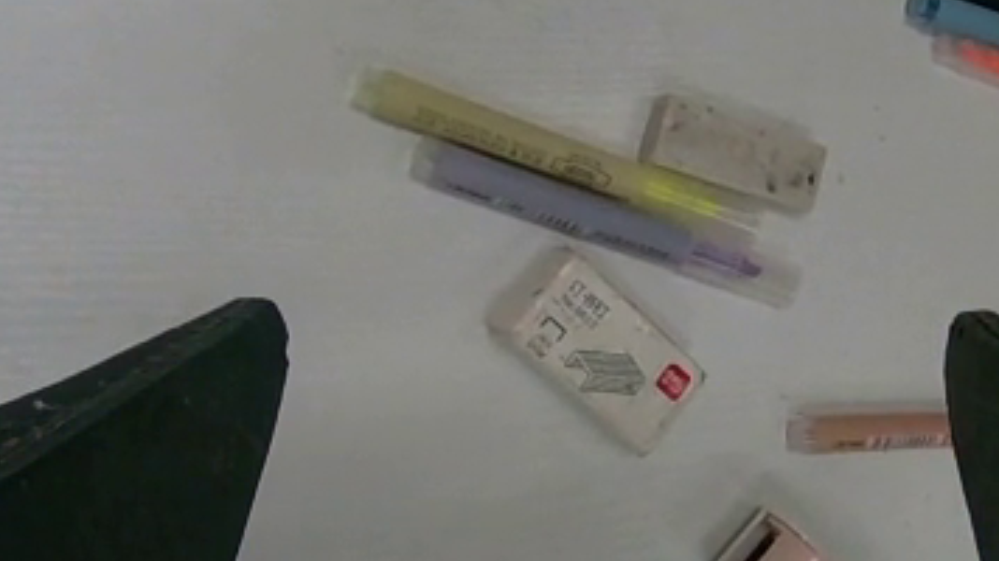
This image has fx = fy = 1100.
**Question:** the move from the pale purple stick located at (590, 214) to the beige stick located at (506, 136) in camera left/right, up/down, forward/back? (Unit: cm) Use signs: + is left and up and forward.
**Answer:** (2.1, 2.1, -1.1)

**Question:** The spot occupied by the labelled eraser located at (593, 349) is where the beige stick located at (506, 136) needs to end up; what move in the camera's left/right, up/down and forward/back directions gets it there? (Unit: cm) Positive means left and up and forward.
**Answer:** (-2.2, -5.6, 0.5)

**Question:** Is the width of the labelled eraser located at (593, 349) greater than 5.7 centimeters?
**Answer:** No

